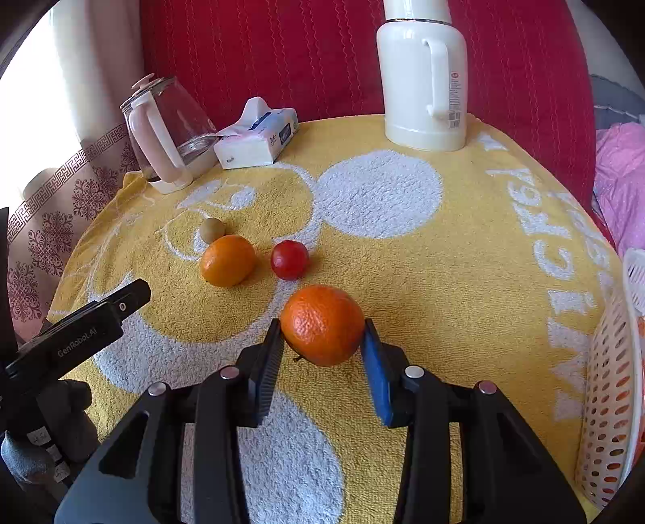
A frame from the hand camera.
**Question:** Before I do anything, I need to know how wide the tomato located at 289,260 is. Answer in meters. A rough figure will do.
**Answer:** 0.03

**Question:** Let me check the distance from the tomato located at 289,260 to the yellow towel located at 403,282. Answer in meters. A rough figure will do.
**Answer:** 0.08

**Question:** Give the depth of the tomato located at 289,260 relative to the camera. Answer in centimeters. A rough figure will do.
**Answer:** 17

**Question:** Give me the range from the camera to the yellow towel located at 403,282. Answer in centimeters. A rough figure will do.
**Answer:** 16

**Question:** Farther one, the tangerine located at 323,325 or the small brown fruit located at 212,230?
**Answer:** small brown fruit

